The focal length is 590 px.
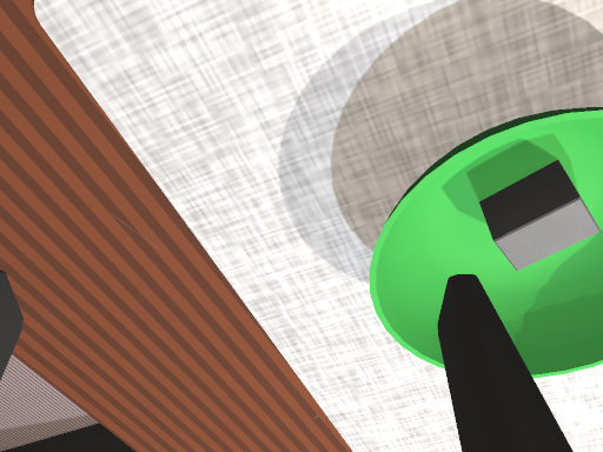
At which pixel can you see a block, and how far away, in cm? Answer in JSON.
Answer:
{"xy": [537, 217], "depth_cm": 24.9}

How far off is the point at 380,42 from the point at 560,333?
0.179 meters

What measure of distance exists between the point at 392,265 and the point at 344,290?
0.184 feet

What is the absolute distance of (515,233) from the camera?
0.254m

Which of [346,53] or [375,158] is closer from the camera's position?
[346,53]

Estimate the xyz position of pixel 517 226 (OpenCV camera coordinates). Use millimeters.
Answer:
(94, 0, 253)

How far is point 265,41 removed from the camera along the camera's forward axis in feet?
0.769

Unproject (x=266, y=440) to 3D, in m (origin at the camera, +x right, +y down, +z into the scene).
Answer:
(-0.026, 0.158, 0.430)

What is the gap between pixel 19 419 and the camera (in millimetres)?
1626

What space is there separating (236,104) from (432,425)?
0.912 ft

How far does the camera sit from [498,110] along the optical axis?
0.253 m

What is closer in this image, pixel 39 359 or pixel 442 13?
pixel 442 13

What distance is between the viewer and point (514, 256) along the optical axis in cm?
26.2

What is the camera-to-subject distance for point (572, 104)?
251 mm

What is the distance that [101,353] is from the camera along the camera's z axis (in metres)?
0.366

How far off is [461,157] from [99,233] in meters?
0.187

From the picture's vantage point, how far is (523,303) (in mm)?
310

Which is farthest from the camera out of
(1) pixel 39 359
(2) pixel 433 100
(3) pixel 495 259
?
(1) pixel 39 359

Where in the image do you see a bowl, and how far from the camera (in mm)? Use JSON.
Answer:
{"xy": [461, 241], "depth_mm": 296}
